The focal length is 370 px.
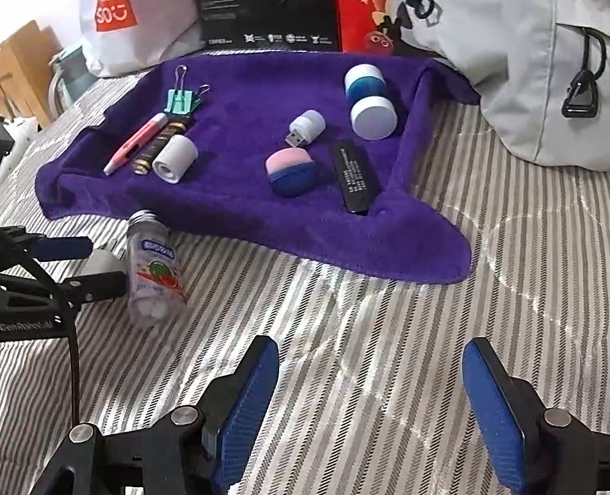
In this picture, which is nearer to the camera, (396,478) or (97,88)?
(396,478)

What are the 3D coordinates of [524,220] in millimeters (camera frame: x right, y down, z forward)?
(154, -19, 229)

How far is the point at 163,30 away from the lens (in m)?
0.433

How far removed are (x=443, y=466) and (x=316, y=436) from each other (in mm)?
68

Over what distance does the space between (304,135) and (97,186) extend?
185mm

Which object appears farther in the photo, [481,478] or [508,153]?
[508,153]

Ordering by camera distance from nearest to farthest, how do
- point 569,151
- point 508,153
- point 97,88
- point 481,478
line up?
point 481,478 < point 569,151 < point 508,153 < point 97,88

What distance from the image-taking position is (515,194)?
0.244 meters

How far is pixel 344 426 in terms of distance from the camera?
0.177m

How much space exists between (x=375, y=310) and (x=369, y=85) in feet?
0.620

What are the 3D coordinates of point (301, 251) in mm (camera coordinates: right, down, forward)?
(-3, 3, 239)

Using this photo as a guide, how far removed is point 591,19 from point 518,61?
0.212 ft

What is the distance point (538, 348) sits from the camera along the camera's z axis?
0.580 feet

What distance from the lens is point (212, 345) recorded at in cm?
21.8

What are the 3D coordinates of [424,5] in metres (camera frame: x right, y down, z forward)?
(0.090, -0.203, 0.249)

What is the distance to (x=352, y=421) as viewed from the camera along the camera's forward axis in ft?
0.585

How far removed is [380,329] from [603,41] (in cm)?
24.3

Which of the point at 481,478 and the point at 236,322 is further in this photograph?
the point at 236,322

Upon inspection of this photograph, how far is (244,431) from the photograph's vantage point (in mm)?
85

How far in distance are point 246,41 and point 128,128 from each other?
201mm

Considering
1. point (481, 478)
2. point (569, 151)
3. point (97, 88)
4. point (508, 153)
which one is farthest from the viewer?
point (97, 88)

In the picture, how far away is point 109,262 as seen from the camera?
0.808 feet

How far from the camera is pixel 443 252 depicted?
0.209 m
